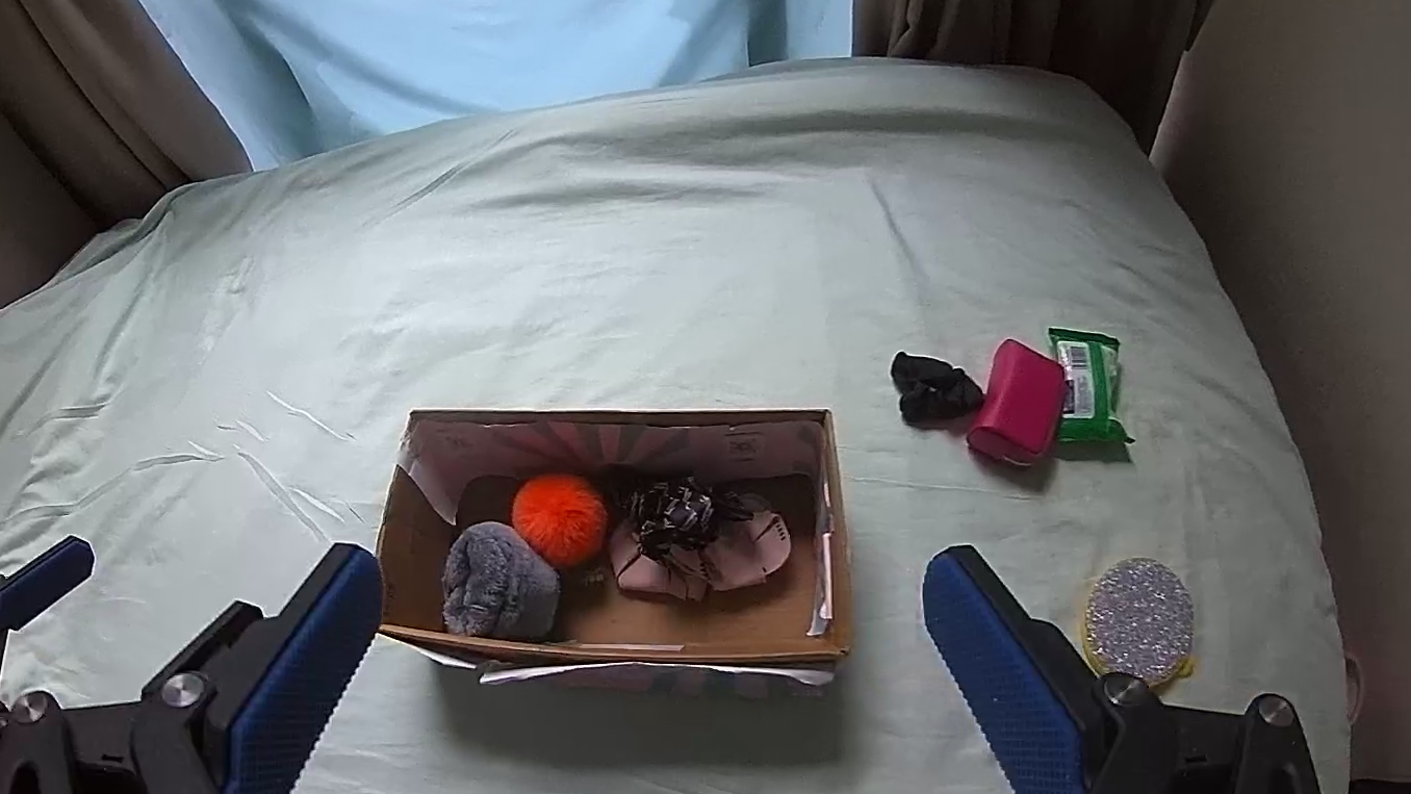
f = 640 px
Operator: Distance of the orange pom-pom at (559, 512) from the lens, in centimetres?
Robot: About 43.5 centimetres.
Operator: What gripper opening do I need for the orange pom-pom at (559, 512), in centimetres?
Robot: 7.1 centimetres, roughly.
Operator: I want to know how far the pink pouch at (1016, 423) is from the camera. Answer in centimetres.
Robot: 43.1 centimetres from the camera.
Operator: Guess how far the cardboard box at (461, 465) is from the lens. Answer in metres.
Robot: 0.498 metres or so.
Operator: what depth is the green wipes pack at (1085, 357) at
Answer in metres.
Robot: Roughly 0.457 metres from the viewpoint.
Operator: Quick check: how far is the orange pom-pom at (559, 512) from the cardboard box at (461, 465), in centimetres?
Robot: ~11.1 centimetres
